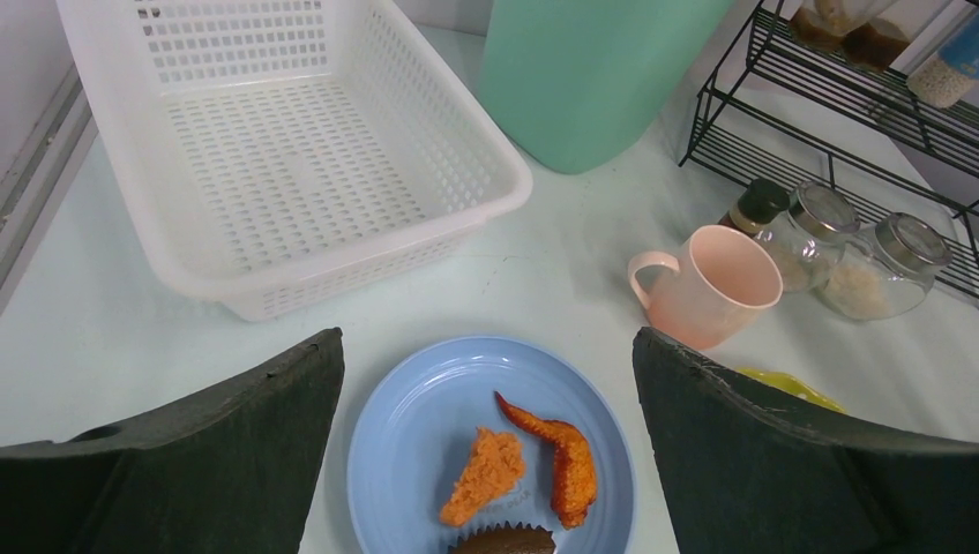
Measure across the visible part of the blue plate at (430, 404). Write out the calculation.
True span ≈ 19.5 cm
Edges: (351, 445), (626, 445)
Apparent span = 626 - 351 = 275 px
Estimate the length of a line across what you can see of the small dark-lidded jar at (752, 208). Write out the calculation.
True span ≈ 3.5 cm
Edges: (740, 197), (769, 222)
Apparent span = √((769 - 740)² + (222 - 197)²) = 38 px
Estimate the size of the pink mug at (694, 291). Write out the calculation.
True span ≈ 11.6 cm
Edges: (647, 315), (766, 255)
Apparent span = √((766 - 647)² + (315 - 255)²) = 133 px
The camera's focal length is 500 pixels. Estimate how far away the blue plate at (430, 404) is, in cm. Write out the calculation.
Distance from the camera = focal length · true span / apparent span = 500 · 19.5 / 275 = 35.5 cm
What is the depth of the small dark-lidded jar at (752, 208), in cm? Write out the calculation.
Distance from the camera = focal length · true span / apparent span = 500 · 3.5 / 38 = 46.1 cm
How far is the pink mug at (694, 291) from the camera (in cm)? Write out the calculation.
Distance from the camera = focal length · true span / apparent span = 500 · 11.6 / 133 = 43.6 cm
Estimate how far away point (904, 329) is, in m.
0.562
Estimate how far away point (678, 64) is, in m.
0.480
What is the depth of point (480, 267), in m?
0.459
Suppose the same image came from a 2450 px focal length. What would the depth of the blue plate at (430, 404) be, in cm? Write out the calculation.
Distance from the camera = focal length · true span / apparent span = 2450 · 19.5 / 275 = 173.7 cm
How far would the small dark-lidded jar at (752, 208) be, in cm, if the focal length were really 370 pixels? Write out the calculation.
Distance from the camera = focal length · true span / apparent span = 370 · 3.5 / 38 = 34.1 cm
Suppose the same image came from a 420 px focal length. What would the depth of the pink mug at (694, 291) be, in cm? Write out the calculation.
Distance from the camera = focal length · true span / apparent span = 420 · 11.6 / 133 = 36.6 cm
